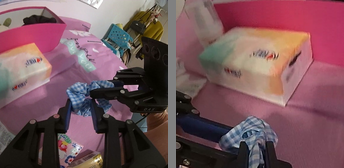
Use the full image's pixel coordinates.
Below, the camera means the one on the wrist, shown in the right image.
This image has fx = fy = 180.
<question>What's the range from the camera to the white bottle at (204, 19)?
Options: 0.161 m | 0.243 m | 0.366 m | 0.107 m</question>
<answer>0.243 m</answer>
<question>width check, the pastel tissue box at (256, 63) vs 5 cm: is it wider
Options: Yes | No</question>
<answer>Yes</answer>
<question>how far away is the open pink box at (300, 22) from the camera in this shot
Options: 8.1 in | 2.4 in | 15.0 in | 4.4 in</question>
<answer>8.1 in</answer>
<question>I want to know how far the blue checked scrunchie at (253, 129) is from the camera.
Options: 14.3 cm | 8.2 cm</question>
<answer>14.3 cm</answer>
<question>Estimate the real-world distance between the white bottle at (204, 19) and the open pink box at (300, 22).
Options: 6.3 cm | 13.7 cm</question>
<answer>13.7 cm</answer>
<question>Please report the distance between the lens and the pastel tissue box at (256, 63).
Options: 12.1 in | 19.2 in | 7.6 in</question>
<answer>7.6 in</answer>
